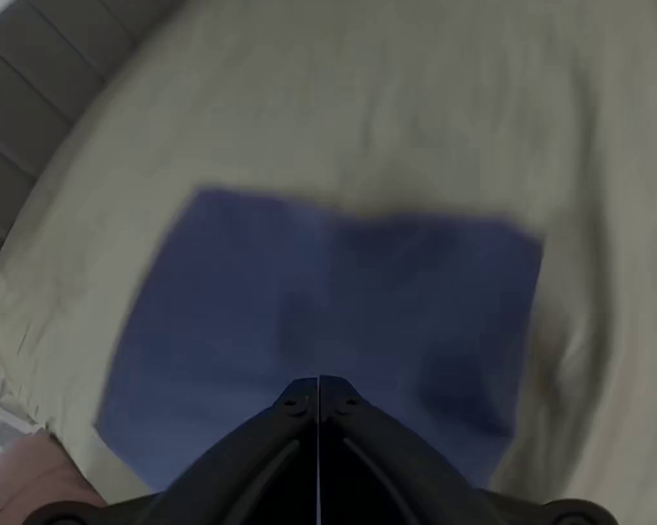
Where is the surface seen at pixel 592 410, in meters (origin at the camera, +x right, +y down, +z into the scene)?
(0.107, 0.062, 0.117)

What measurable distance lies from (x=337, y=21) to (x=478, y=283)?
30.9 centimetres

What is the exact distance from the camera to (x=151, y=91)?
47.4 cm

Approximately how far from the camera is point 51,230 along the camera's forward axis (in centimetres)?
44.6

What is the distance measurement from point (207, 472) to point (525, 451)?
0.410ft

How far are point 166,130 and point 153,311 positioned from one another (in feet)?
0.77

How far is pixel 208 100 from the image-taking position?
36.1cm

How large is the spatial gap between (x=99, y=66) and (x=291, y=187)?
2.751 ft

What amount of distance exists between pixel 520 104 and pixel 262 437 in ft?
0.73

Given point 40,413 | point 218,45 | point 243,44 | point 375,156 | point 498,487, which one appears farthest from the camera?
point 218,45

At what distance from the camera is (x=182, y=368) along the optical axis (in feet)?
0.71

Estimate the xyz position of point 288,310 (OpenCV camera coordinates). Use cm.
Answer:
(-2.2, 2.7, 20.1)

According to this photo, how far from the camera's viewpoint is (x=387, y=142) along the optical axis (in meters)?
0.22

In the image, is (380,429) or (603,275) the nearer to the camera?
(380,429)

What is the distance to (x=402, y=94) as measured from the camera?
0.24 m

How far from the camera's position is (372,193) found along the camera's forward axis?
0.21m

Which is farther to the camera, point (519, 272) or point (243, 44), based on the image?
point (243, 44)

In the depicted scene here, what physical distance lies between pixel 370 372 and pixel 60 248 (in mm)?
444

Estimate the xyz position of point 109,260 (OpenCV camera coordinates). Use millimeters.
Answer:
(-214, 2, 318)

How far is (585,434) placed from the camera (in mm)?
115

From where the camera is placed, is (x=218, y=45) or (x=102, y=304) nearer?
(x=102, y=304)

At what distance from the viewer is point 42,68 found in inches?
22.92

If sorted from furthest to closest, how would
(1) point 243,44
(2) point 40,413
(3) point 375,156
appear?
(1) point 243,44 > (2) point 40,413 > (3) point 375,156
